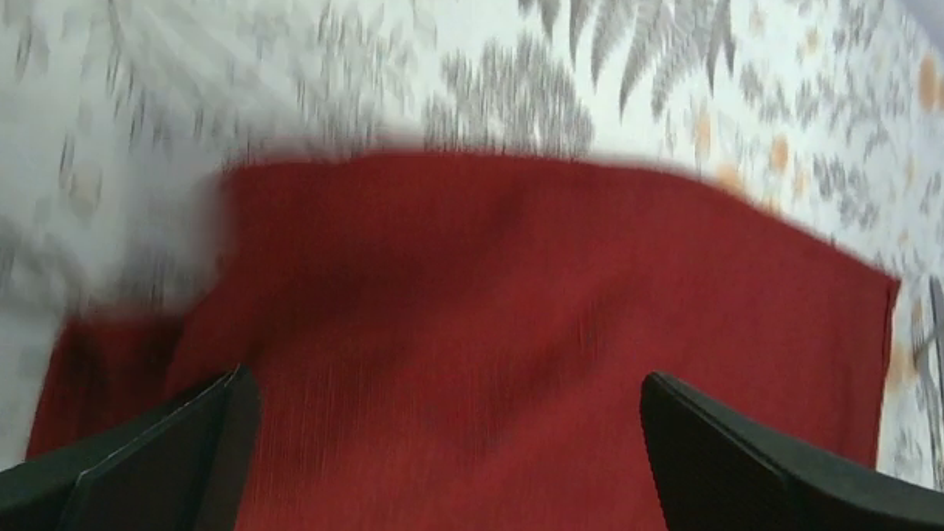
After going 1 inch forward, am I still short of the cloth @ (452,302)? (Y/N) Y
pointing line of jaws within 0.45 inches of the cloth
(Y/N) N
